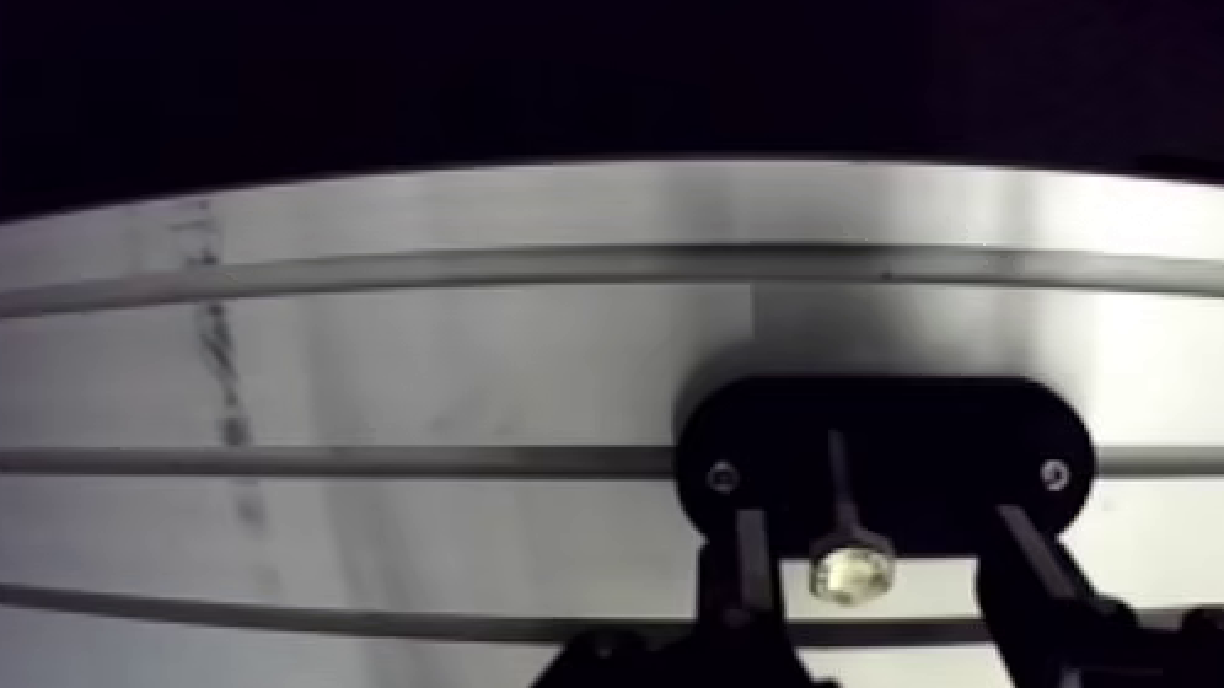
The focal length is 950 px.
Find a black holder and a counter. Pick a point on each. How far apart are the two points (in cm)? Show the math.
Black holder: pixel (969, 431), depth ≈ 22.2 cm
Counter: pixel (416, 350), depth ≈ 22.6 cm
Difference in the image plane ≈ 13.7 cm
Depth difference = 22.6 - 22.2 = 0.4 cm
Distance = sqrt(difference in the image plane^2 + depth difference^2) = sqrt(13.7^2 + 0.4^2) = 13.7 cm
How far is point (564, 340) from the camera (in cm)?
22.4
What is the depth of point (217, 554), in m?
0.248
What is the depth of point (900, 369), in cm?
22.6
